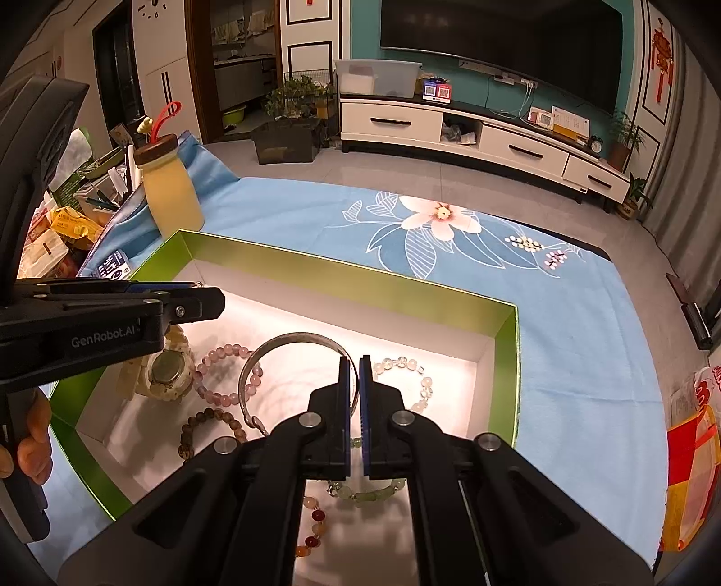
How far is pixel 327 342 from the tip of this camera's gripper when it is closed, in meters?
0.021

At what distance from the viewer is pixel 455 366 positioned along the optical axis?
0.201 m

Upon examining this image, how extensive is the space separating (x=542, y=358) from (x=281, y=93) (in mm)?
1965

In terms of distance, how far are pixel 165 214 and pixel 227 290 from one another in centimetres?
16.1

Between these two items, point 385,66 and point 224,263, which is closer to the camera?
point 224,263

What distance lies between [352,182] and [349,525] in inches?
56.12

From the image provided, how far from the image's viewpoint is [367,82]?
1255 millimetres

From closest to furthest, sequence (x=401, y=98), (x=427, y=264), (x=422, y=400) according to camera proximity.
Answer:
(x=422, y=400) → (x=427, y=264) → (x=401, y=98)

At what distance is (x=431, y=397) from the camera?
0.610 feet

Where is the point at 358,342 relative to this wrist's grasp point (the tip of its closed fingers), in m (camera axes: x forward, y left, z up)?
(0.087, -0.001, -0.002)

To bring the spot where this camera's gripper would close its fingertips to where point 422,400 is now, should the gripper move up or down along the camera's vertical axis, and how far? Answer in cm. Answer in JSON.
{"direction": "down", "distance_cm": 4.0}

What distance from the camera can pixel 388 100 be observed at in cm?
128.2

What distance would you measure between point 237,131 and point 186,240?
269.5 cm

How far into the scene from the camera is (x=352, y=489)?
0.143 metres

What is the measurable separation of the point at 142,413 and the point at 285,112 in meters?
1.925

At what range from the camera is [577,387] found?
0.592 feet

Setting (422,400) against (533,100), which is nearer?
(422,400)

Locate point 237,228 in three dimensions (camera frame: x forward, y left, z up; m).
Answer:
(0.327, 0.153, 0.083)

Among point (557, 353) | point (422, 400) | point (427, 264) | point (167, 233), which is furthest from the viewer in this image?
point (167, 233)

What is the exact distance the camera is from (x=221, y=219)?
347mm

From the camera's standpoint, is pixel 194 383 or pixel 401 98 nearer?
pixel 194 383

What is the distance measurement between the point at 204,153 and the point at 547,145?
1757 millimetres

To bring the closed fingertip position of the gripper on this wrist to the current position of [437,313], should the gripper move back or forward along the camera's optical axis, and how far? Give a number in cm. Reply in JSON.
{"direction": "forward", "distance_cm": 4.7}

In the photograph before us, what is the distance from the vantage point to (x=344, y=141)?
1579mm

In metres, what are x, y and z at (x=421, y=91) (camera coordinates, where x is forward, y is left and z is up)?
(1.326, -0.393, 1.225)

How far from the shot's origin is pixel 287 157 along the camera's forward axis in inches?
59.72

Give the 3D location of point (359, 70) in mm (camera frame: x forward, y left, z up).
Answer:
(1205, -17, 1267)
